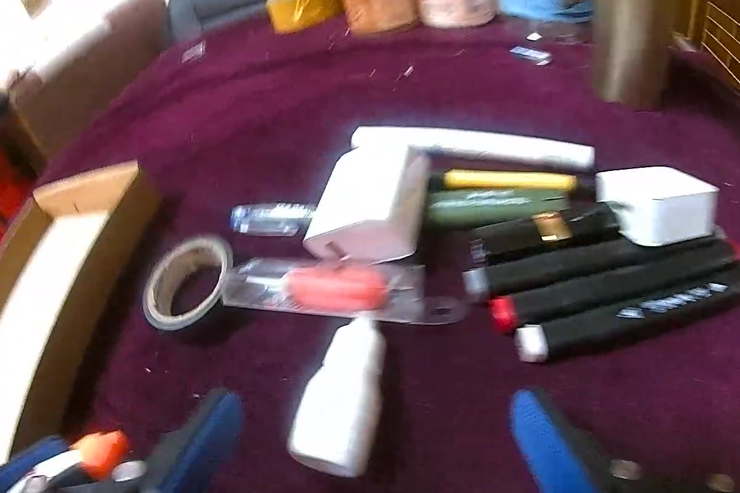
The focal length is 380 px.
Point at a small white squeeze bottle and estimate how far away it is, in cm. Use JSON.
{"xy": [343, 406], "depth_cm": 12.4}
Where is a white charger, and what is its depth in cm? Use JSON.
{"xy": [663, 203], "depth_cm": 12.6}
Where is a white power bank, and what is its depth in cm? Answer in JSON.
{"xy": [370, 208], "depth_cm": 15.2}
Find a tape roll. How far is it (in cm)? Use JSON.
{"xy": [187, 283], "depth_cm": 19.8}
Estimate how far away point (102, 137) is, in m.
0.377
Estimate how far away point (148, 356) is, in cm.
17.5
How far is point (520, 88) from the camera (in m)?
0.245
